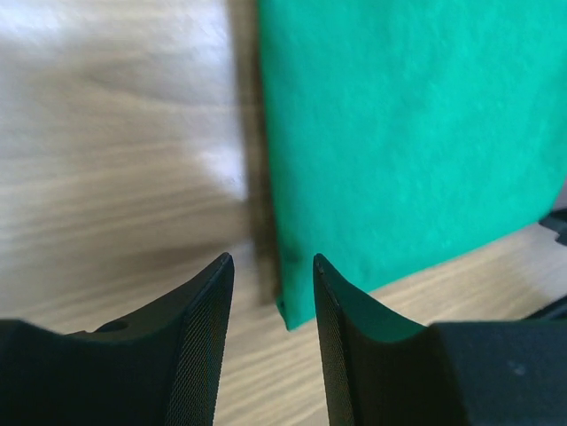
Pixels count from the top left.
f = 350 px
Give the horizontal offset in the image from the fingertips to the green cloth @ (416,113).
Right by 71 mm

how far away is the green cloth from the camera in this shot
Approx. 170 mm

